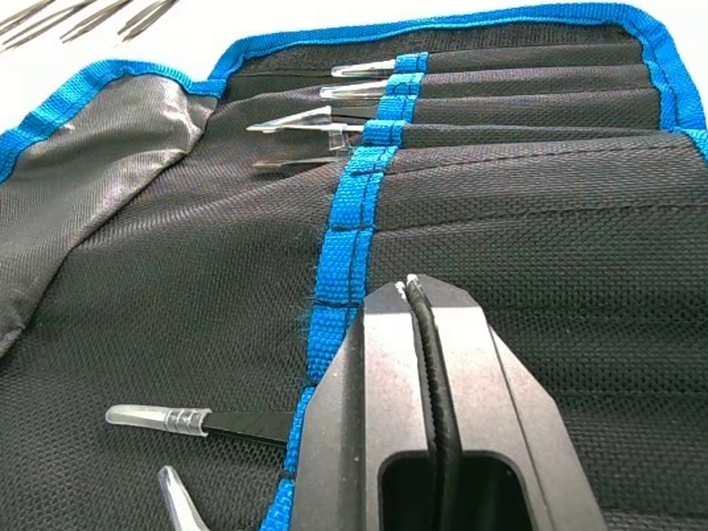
What's the depth to the spot at column 293, row 387, in inches? Return JSON.
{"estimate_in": 4.3}

How distant is the spot at column 258, row 280 from the spot at column 168, row 77, in inches? Return JSON.
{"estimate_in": 4.9}

distance camera the spot at column 145, row 276
(in inches) Return JSON.
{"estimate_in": 5.2}

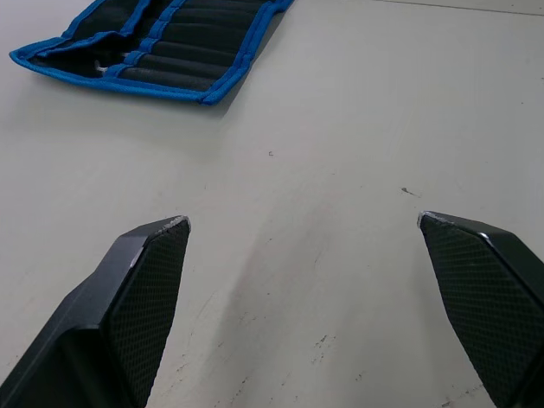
What's the depth to the spot at column 322, row 206, in inches? Return JSON.
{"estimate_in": 5.8}

How distant is the spot at column 508, row 351 from the spot at column 322, row 206, in inches? Return JSON.
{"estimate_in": 3.6}

distance camera the spot at column 241, row 56
(in inches) Return JSON.
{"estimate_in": 8.5}

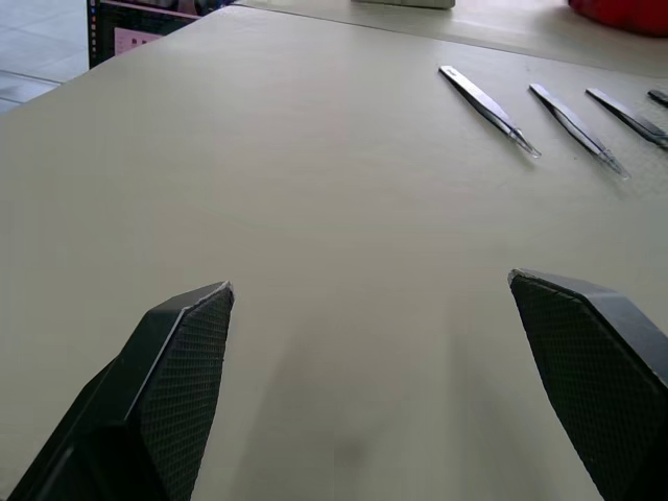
What's the depth to the spot at column 630, row 341, in inches? Return JSON.
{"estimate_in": 2.5}

How distant is the spot at column 191, row 294 from the spot at column 451, row 86, in inches? Return JSON.
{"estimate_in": 9.9}

distance camera the spot at column 363, row 467
(in inches) Return JSON.
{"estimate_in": 3.9}

